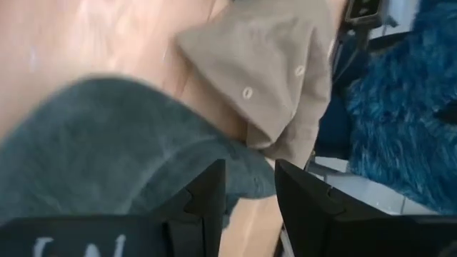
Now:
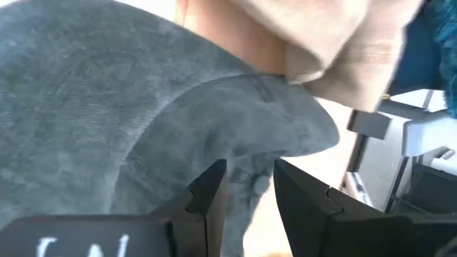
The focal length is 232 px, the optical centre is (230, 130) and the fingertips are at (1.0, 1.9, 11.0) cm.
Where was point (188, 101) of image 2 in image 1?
[184, 155]
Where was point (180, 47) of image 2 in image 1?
[178, 117]
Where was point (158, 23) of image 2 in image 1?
[165, 100]
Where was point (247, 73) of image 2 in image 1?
[221, 138]
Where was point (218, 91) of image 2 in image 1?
[203, 149]
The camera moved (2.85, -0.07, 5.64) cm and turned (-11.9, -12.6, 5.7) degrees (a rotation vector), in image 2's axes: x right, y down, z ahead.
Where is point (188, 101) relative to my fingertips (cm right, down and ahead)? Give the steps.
Same point in image 1: (184, 155)
Lens distortion: small
Corrected for the turn = (184, 155) rotated by (11.9, 12.6, -5.7) degrees = (236, 108)
Shift in x = 236 − 188 = 48 px
Pixels from centre = 236 − 230 = 6 px
Depth = (focal length × move right − pixels from centre × move ahead) / shift = (232 × 2.85 − 6 × 5.64) / 48 = (661.2 − 33.84) / 48 = 627.36 / 48 = 13.1 cm
Right of the camera = (x − centre x) × depth / focal length = (188 − 230) × 13.1 / 232 = -2.4 cm
Down from the camera = (y − centre y) × depth / focal length = (101 − 130) × 13.1 / 232 = -1.6 cm
Offset = (right, down, depth) − fingertips = (-2.4, -1.6, 13.1) − (1.0, 1.9, 11.0) = (-3.4, -3.5, 2.1) cm
Would closing now pinch that exact spot? no
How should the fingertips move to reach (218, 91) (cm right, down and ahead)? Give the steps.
Same point in image 1: (203, 149)
Lens distortion: small
Corrected for the turn = (203, 149) rotated by (11.9, 12.6, -5.7) degrees = (254, 101)
Shift in x = 254 − 218 = 36 px
Pixels from centre = 254 − 230 = 24 px
Depth = (focal length × move right − pixels from centre × move ahead) / shift = (232 × 2.85 − 24 × 5.64) / 36 = (661.2 − 135.36) / 36 = 525.84 / 36 = 14.6 cm
Right of the camera = (x − centre x) × depth / focal length = (218 − 230) × 14.6 / 232 = -0.8 cm
Down from the camera = (y − centre y) × depth / focal length = (91 − 130) × 14.6 / 232 = -2.5 cm
Offset = (right, down, depth) − fingertips = (-0.8, -2.5, 14.6) − (1.0, 1.9, 11.0) = (-1.8, -4.4, 3.6) cm
Would closing now pinch that exact spot? no
